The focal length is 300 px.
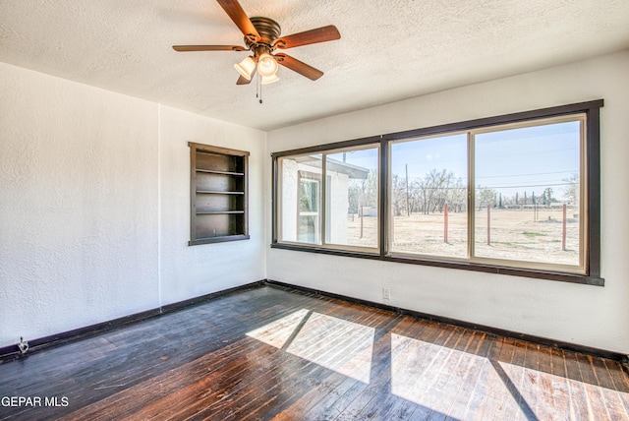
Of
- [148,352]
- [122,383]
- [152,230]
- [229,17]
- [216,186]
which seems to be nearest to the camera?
[229,17]

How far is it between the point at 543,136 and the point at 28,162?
4988 mm

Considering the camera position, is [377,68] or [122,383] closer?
[122,383]

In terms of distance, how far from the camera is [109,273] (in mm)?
3338

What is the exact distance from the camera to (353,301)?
4.09 m

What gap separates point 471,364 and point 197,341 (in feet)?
8.34

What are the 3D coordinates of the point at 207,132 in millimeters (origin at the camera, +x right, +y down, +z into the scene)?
(-1554, -1139, 4328)

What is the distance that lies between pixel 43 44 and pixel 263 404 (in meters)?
3.22

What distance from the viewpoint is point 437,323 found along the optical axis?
3385 millimetres

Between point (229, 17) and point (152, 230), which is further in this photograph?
point (152, 230)

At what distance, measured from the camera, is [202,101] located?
365 cm

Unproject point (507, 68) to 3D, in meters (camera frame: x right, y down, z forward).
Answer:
(1.83, -1.35, 2.82)

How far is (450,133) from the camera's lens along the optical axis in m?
3.40

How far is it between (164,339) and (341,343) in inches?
70.5

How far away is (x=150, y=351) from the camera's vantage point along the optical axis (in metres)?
2.77

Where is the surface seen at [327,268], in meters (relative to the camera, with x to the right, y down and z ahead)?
(0.20, 0.85, 4.39)

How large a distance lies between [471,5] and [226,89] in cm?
238

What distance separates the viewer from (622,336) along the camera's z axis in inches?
100.0

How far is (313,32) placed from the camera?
182 cm

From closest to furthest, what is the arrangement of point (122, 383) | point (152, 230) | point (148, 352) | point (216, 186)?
point (122, 383) → point (148, 352) → point (152, 230) → point (216, 186)

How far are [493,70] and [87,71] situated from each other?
3.88 meters

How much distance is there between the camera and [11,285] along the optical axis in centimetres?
275

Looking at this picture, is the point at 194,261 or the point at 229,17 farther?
the point at 194,261
